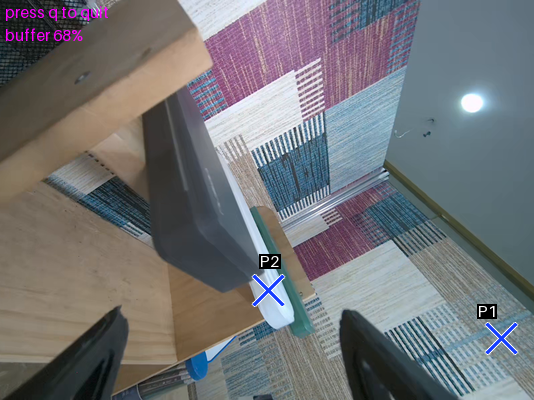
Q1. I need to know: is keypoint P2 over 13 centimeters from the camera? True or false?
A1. True.

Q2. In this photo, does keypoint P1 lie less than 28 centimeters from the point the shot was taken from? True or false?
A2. False.

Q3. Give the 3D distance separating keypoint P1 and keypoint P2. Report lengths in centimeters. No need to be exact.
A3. 75

